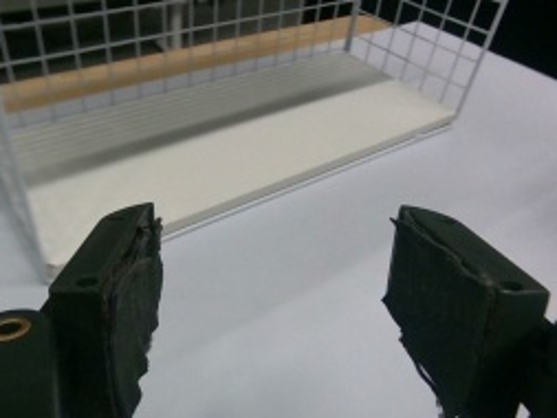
### Distance of pixel x=69, y=328 from the lens? (Unit: cm) Number only.
7.0

### closest to cam between pixel x=417, y=243 and pixel x=368, y=188?
pixel x=417, y=243

### How far into the scene is pixel x=485, y=326, counting from the camera? (Unit: cm) Number only.
7.6

### I'd like to know which is nearer the camera: pixel x=274, y=62 or pixel x=23, y=289.
pixel x=23, y=289

### How far does the camera sit from pixel x=340, y=62? (Unit: cm) Number only.
53.9

### How far are pixel x=417, y=243 and pixel x=23, y=289 from each other? (Unit: cm) Number only.
24.9

### Distance of pixel x=485, y=326 relative to pixel x=274, y=62? (Unit: cm) Number only.
47.7

